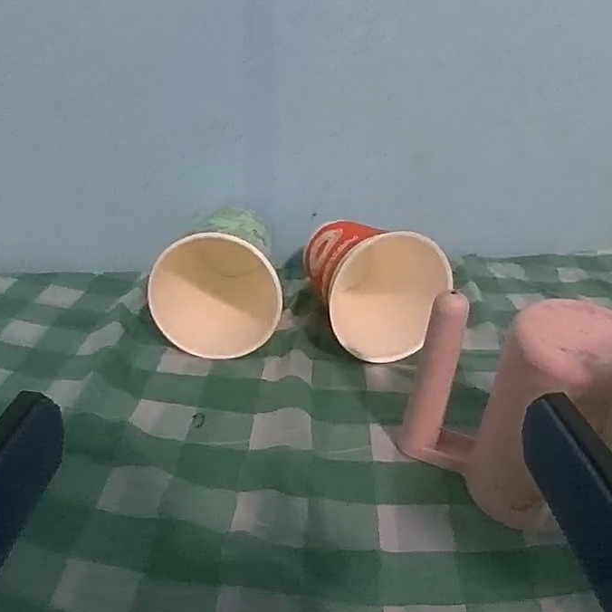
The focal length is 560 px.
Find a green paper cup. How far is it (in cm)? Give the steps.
Location: (215, 294)
Edges: (182, 237), (261, 344)
Apparent size = √((261 − 182)² + (344 − 237)²) = 133 px
True size ≈ 8.7 cm
Distance from the camera = focal length × true size ÷ apparent size = 560 × 8.7 ÷ 133 = 36.6 cm
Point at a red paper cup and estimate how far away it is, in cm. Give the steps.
Location: (376, 282)
Edges: (362, 360), (384, 231)
Apparent size = √((384 − 362)² + (360 − 231)²) = 131 px
True size ≈ 8.7 cm
Distance from the camera = focal length × true size ÷ apparent size = 560 × 8.7 ÷ 131 = 37.2 cm
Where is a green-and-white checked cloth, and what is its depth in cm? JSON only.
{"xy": [235, 597], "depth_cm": 19.5}
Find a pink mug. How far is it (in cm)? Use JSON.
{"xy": [577, 348], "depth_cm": 20.6}
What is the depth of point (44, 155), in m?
0.446
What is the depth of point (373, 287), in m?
0.404
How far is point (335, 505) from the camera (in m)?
0.247
